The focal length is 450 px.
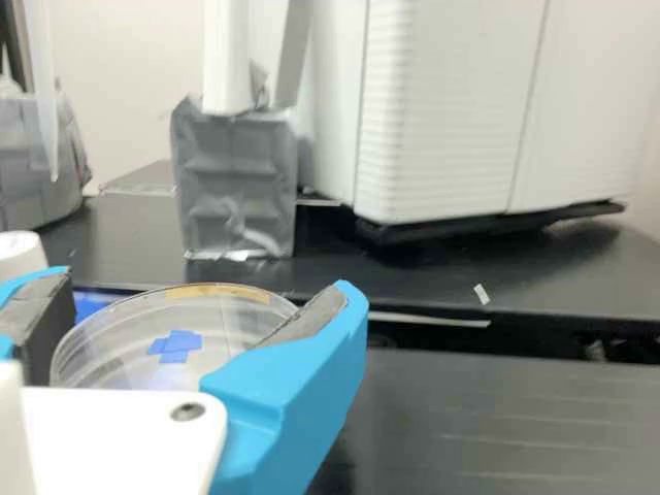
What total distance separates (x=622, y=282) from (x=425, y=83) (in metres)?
0.209

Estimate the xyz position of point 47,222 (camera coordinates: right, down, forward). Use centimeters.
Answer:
(-26.6, -2.3, 42.3)

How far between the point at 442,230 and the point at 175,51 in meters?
0.738

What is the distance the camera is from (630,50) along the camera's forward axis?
383 mm

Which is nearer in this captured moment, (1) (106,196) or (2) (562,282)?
(2) (562,282)

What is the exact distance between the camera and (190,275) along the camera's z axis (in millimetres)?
332

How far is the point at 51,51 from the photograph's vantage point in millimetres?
330

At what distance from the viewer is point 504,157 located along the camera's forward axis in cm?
35.7

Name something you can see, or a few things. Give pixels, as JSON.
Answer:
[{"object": "lid", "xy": [129, 328]}]

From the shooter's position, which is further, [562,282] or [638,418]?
[562,282]

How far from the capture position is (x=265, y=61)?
463mm

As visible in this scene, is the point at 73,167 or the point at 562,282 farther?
the point at 73,167

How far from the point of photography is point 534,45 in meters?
0.333

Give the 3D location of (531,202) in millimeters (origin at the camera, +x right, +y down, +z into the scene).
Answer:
(170, -38, 390)

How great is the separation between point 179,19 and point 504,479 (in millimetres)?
917

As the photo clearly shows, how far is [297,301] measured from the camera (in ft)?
0.999

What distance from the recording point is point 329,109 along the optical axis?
14.57 inches

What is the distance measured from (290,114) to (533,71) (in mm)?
186
